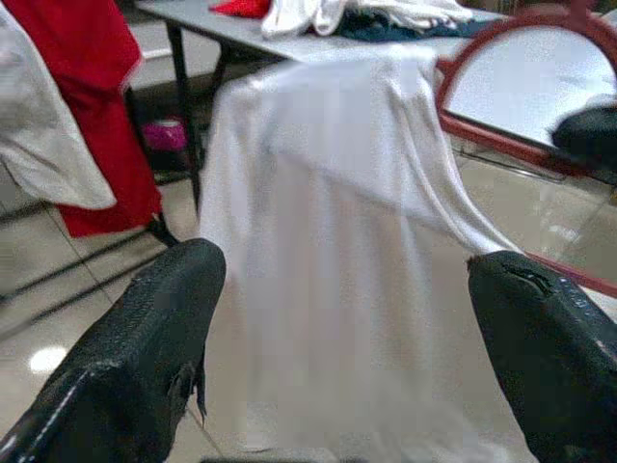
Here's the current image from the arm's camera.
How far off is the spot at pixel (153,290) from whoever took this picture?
Around 7.0 centimeters.
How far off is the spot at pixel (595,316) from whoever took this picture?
Around 6.4 centimeters.
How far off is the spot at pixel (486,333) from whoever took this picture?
Around 9.3 centimeters.
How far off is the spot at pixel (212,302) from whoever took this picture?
Around 9.2 centimeters.
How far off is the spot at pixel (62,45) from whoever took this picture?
Around 75.0 centimeters.
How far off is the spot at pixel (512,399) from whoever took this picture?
Around 8.3 centimeters.
